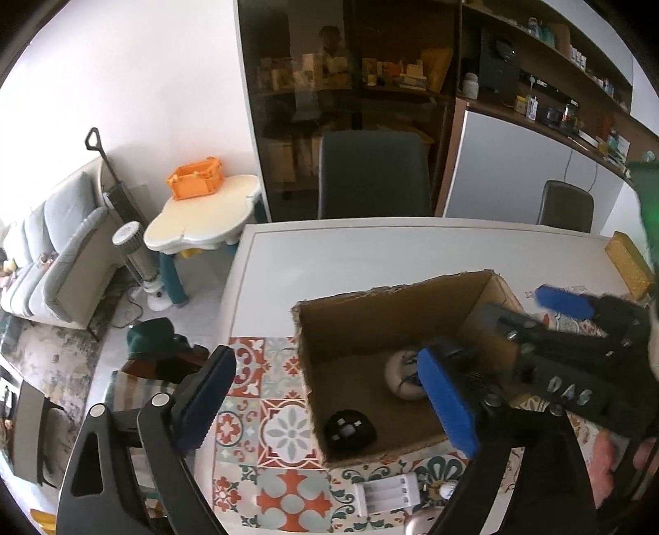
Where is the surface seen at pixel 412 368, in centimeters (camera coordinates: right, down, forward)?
(10.6, 11.1, 28.8)

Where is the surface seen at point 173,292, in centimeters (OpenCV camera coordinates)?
(-86.6, 7.4, 124.3)

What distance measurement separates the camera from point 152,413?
0.212 feet

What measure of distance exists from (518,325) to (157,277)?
62.95 inches

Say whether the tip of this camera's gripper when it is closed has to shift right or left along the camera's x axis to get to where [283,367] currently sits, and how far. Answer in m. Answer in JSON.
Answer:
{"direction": "left", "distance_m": 0.062}

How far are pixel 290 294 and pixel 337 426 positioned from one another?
0.813 ft

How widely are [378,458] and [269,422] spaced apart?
7.77 inches

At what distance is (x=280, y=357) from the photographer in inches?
14.22

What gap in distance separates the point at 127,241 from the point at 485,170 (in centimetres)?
174.7

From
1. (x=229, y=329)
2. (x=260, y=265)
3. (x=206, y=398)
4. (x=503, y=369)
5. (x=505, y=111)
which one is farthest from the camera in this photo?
(x=505, y=111)

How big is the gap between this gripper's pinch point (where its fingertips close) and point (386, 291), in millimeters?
123

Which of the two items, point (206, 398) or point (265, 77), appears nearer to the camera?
point (206, 398)

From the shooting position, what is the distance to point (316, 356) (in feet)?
1.04

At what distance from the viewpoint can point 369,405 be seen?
0.30m

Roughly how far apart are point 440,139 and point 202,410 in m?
1.27

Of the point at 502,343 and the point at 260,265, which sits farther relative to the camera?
the point at 260,265

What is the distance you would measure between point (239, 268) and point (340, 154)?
50.7cm

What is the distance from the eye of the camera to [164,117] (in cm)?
101.8

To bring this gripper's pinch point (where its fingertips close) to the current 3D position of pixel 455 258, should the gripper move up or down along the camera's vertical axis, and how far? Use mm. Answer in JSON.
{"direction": "up", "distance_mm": 80}

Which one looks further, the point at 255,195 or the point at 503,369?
the point at 255,195

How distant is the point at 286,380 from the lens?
33.6 cm

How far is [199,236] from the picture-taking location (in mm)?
984

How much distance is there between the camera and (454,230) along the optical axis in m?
0.55

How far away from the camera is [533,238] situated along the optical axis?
20.79 inches

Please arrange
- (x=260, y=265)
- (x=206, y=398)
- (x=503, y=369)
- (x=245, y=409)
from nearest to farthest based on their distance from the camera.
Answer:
1. (x=206, y=398)
2. (x=503, y=369)
3. (x=245, y=409)
4. (x=260, y=265)

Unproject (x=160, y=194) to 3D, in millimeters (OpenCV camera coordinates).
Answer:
(-1144, -590, 1394)

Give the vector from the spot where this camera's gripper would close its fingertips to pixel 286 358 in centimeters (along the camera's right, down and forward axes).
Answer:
(-5.9, 8.2, 22.8)
